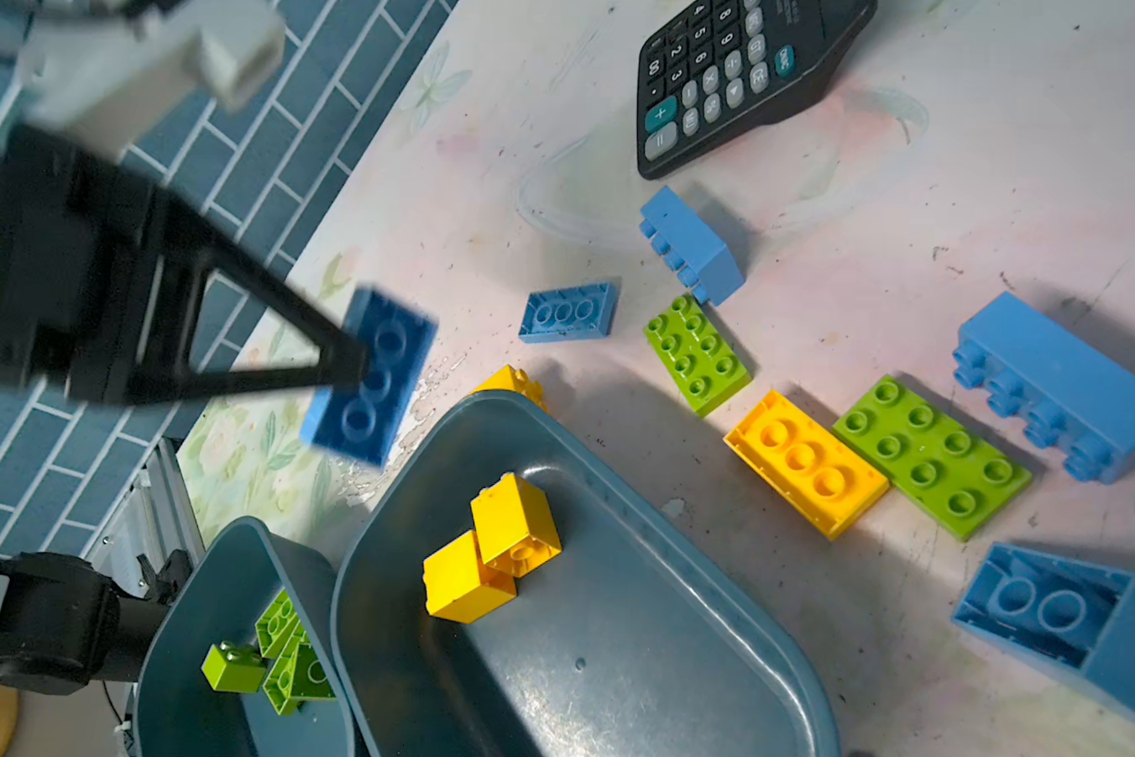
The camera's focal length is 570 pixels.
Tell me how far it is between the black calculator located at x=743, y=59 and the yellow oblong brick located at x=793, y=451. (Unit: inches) I'd say 9.0 in.
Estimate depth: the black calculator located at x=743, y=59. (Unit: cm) The camera is 33.1 cm from the black calculator located at x=743, y=59.
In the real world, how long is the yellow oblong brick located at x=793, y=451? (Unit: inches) Roughly 2.6 in.
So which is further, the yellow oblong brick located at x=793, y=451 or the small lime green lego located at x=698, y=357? The small lime green lego is further away.
